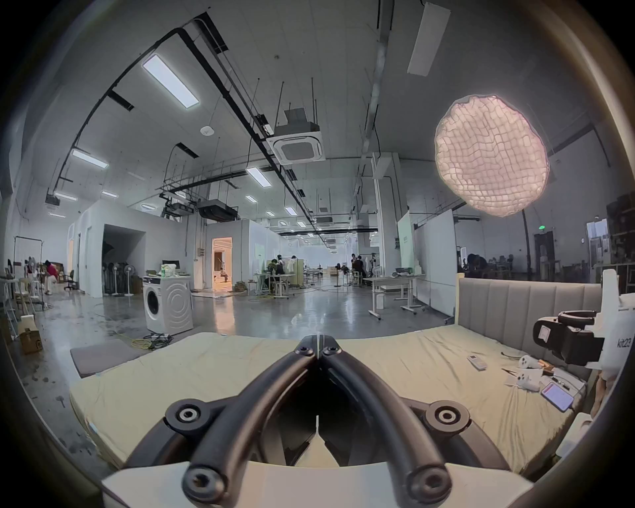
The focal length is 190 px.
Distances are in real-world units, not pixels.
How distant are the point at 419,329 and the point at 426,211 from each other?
6032mm

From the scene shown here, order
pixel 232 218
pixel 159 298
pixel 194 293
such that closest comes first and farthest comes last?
pixel 159 298 → pixel 194 293 → pixel 232 218

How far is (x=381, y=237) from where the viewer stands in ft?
20.021

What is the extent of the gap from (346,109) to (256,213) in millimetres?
5420

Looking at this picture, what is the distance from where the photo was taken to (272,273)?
21.283 ft

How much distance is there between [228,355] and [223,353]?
40 mm

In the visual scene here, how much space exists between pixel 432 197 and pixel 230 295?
8.599 metres

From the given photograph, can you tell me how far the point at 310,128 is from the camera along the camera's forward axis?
2899 millimetres

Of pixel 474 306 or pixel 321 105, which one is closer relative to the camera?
pixel 474 306

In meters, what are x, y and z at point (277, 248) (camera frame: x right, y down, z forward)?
(-1.711, -0.267, 7.843)

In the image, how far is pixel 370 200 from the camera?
7270 millimetres

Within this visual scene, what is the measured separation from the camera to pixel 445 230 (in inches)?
105.75

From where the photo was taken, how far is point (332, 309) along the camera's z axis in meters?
4.092

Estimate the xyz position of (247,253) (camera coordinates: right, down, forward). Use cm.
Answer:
(-271.9, -3.9, 694.1)

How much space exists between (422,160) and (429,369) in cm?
800.3

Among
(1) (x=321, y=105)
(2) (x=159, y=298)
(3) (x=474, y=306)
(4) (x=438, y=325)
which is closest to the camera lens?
(3) (x=474, y=306)

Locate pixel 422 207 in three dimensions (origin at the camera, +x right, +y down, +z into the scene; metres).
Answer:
(4.255, -1.932, 6.730)

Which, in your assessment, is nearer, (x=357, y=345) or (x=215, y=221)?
(x=357, y=345)

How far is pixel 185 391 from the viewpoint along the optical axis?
483 millimetres

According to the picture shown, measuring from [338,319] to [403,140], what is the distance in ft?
19.568

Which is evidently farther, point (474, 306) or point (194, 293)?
point (194, 293)

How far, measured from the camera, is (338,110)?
4158 mm

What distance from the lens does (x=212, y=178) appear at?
4.929 meters
